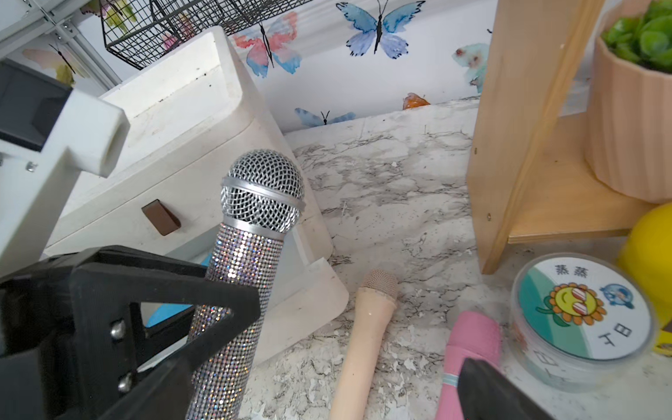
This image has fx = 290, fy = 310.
distant one of the surface at <468, 168>, the surface at <534, 133>: the surface at <468, 168>
distance camera to the round tub @ <579, 311>: 235 millimeters
the surface at <525, 75> or the surface at <636, 374> in front: the surface at <525, 75>
